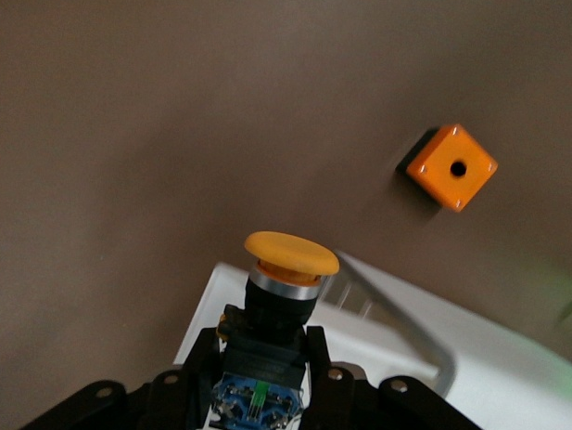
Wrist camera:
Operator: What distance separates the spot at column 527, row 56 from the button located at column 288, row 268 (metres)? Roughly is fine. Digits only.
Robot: 0.51
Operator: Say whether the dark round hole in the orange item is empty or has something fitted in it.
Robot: empty
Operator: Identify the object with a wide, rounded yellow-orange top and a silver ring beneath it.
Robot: a mushroom-head push button
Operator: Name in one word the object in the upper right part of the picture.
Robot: box
